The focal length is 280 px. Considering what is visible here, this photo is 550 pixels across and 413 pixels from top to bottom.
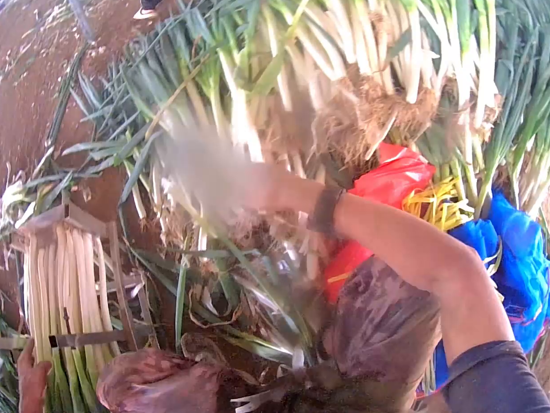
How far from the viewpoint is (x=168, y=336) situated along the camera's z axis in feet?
2.37

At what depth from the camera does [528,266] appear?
0.58 m

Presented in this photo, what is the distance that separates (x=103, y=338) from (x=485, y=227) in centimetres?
108.5

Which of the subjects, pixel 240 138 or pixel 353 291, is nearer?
pixel 353 291

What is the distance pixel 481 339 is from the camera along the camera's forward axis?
0.590ft

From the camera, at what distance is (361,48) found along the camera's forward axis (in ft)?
1.79

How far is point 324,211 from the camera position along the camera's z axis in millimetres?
347

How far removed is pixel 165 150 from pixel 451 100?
32.50 inches

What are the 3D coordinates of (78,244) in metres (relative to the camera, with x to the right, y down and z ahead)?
(-0.494, 0.097, 0.549)

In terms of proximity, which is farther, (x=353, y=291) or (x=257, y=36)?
(x=257, y=36)

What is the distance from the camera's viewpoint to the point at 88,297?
52.0 cm

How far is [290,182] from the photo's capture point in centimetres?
38.2

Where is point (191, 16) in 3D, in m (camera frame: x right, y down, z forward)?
(-0.294, -0.613, 0.712)

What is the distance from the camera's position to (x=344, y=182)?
0.70 m

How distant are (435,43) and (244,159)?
601mm

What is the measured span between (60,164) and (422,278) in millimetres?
1323

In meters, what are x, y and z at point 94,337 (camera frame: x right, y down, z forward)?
(-0.416, 0.293, 0.464)

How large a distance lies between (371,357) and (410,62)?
0.66m

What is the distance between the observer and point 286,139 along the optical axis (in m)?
0.66

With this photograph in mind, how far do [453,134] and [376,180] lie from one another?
26.0 cm
